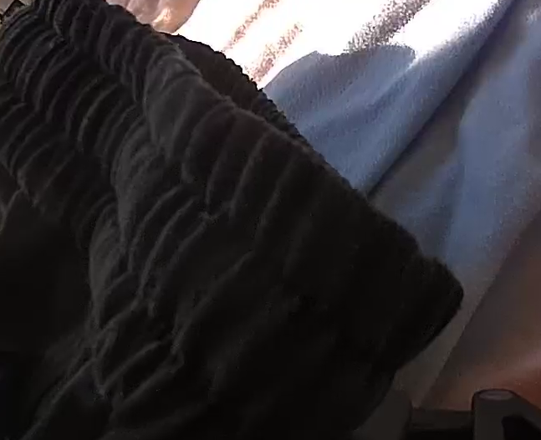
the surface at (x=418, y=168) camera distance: 207 mm
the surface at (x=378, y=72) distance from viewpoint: 242 mm
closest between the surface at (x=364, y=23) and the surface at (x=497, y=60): the surface at (x=497, y=60)
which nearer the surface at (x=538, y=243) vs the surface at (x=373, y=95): the surface at (x=538, y=243)
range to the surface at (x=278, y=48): 304 mm
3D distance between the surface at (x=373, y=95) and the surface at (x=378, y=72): 13 mm
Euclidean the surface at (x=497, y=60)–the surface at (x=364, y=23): 80 mm
